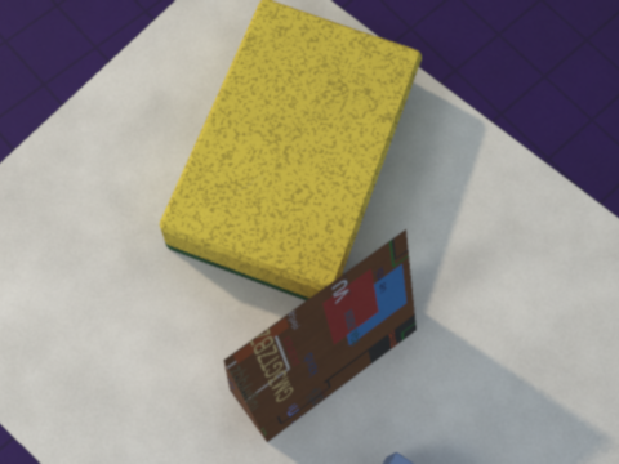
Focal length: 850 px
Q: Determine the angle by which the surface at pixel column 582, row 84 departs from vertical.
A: 90 degrees
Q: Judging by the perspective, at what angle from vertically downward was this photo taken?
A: 19 degrees
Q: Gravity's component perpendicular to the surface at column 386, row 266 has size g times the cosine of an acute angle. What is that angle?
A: 70 degrees
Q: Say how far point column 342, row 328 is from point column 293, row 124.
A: 0.090m
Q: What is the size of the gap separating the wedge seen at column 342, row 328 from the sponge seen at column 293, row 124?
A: 0.004m
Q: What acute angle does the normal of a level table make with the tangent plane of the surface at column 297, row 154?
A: 90 degrees
